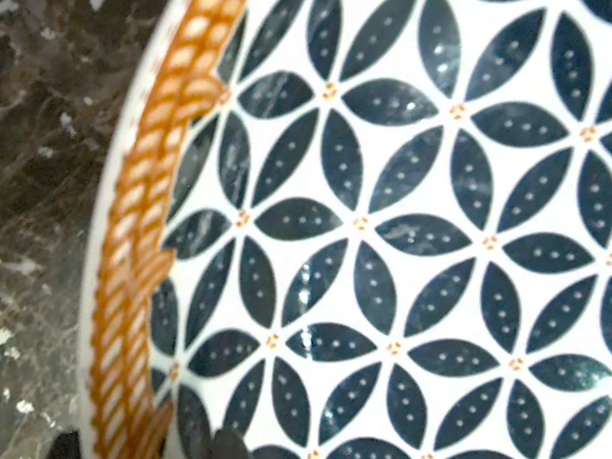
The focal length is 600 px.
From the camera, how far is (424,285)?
5.27 inches

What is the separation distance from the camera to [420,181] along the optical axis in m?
0.13

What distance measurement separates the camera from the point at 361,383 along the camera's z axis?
0.13 meters

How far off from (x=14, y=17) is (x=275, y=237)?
65 millimetres

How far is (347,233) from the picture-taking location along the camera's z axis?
12.4cm

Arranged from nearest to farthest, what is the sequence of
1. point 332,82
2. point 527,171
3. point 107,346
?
1. point 107,346
2. point 332,82
3. point 527,171

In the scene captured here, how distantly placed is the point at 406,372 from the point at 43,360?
0.258 feet

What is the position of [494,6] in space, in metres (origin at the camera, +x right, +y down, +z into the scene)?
(0.033, -0.039, 0.119)

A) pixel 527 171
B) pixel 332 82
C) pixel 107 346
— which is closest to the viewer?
pixel 107 346

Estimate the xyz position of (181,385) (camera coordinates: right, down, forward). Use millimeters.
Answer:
(-22, 25, 107)

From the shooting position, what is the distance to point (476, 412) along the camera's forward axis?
14.5cm

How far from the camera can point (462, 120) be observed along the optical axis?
12.6cm

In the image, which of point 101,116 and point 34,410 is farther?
point 34,410

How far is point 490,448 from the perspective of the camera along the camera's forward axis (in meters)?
0.15

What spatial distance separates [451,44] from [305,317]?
5.6cm

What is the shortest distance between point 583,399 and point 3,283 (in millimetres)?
126

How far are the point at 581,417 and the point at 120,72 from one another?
0.391ft

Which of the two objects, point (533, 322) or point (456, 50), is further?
point (533, 322)

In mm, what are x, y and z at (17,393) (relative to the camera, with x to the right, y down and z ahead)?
(-67, 36, 134)

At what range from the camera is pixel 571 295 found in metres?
0.14

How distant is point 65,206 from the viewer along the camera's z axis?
0.12m

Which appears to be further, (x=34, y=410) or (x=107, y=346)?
(x=34, y=410)

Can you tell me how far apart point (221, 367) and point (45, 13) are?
0.07 metres
